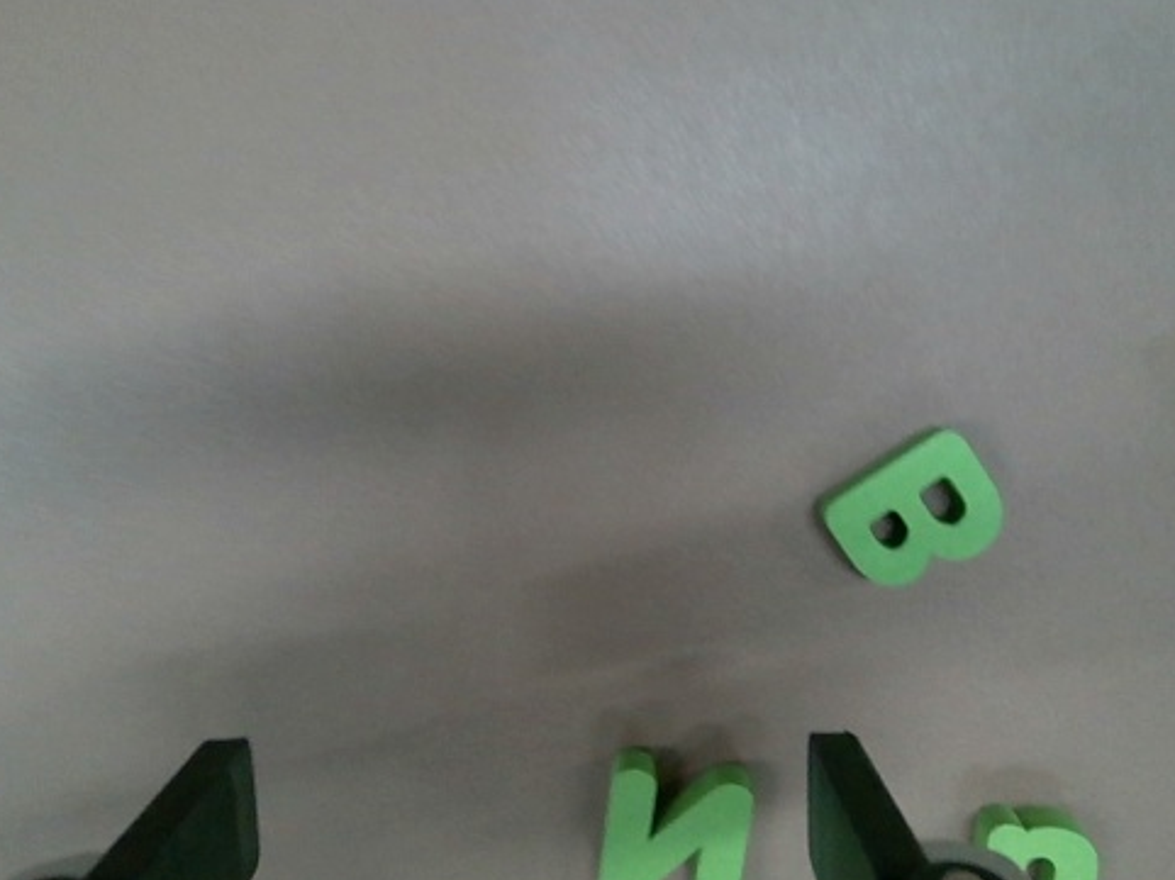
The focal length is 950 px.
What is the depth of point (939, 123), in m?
0.18
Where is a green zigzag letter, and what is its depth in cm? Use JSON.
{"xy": [705, 830], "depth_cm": 19.8}
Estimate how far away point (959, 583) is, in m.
0.19
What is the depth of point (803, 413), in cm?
19.0
